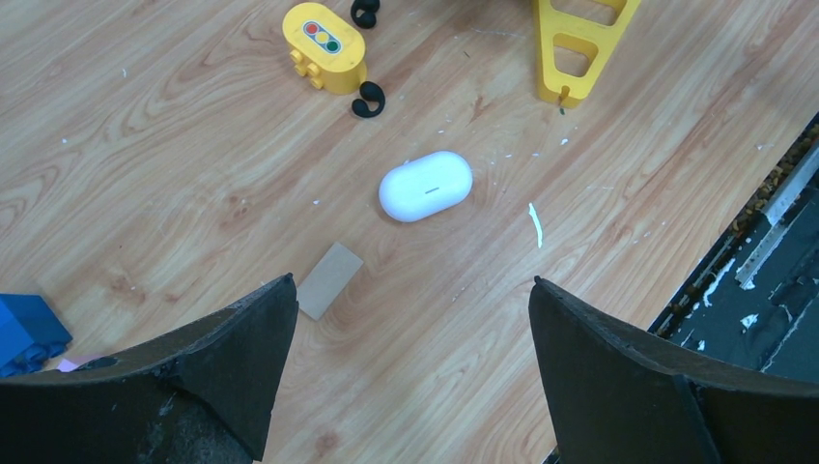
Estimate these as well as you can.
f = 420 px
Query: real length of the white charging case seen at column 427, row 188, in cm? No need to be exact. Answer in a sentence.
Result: The actual length of the white charging case seen at column 427, row 188 is close to 7cm.
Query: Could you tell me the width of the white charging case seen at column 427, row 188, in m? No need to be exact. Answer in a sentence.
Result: The breadth of the white charging case seen at column 427, row 188 is about 0.04m.
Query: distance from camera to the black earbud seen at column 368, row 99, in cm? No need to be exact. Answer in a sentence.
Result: In camera coordinates, the black earbud seen at column 368, row 99 has a depth of 31cm.
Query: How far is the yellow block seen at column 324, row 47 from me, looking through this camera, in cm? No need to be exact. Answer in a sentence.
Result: From the lens, the yellow block seen at column 324, row 47 is about 29cm away.
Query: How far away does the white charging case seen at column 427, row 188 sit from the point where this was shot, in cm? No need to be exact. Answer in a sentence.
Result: The z-distance from the camera to the white charging case seen at column 427, row 188 is 28cm.
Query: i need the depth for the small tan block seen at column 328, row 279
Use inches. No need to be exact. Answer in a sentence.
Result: From where the picture was taken, the small tan block seen at column 328, row 279 is about 11in away.
